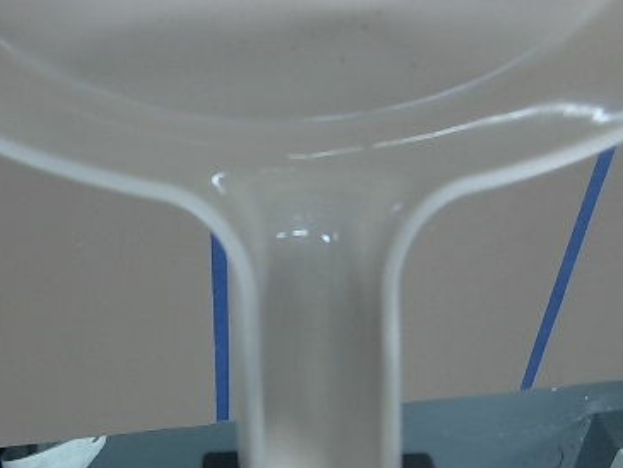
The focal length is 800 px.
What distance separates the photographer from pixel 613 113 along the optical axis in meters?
0.17

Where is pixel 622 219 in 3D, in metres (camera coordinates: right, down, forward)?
(0.201, -0.009, 0.534)

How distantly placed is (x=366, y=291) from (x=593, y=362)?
0.52 meters

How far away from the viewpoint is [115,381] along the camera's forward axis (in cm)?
52.2

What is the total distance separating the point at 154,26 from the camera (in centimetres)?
20.0

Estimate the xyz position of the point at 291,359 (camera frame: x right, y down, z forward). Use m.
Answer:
(-0.004, 0.023, 0.148)

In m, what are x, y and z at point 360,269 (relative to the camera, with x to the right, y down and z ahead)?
(0.009, 0.007, 0.151)

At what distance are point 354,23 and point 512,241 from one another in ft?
1.13

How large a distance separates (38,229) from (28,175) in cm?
3.6

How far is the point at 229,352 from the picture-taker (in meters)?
0.53

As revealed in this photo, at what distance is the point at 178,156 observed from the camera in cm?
17.4

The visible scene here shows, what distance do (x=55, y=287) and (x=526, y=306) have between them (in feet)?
1.04

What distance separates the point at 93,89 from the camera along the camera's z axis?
0.20 meters

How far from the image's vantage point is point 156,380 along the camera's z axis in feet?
1.74

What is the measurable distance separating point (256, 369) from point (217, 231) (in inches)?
1.07

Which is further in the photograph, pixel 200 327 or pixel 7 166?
pixel 200 327

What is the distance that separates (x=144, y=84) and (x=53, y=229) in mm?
266

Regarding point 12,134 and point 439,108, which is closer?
point 12,134

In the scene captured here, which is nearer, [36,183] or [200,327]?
[36,183]

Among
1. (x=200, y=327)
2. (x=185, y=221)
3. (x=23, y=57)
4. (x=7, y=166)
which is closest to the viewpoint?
(x=23, y=57)

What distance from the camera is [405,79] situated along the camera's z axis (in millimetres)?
208

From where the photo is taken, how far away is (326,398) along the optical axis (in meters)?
0.15

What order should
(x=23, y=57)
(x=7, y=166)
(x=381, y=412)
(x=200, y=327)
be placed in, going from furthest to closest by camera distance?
(x=200, y=327)
(x=7, y=166)
(x=23, y=57)
(x=381, y=412)
